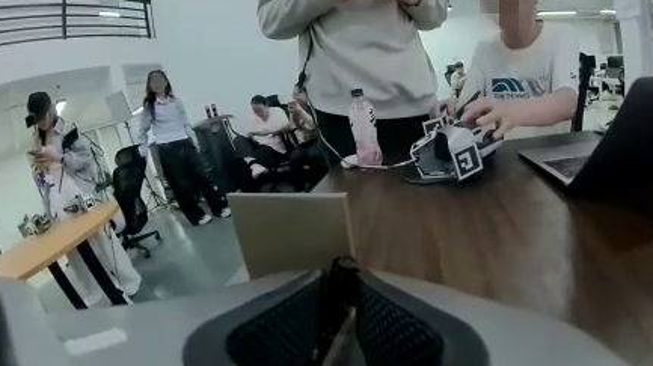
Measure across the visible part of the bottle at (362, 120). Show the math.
True size ≈ 20.2 cm
Endpoints: (357, 88), (370, 166)
Apparent size = sqrt((370 - 357)^2 + (166 - 88)^2) = 79 px
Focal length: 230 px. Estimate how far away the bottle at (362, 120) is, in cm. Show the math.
Depth = focal length * true size / apparent size = 230 * 20.2 / 79 = 58.8 cm
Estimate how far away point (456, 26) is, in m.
3.758
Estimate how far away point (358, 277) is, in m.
0.099
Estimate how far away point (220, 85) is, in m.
2.807
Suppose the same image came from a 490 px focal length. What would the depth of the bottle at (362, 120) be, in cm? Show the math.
Depth = focal length * true size / apparent size = 490 * 20.2 / 79 = 125.3 cm
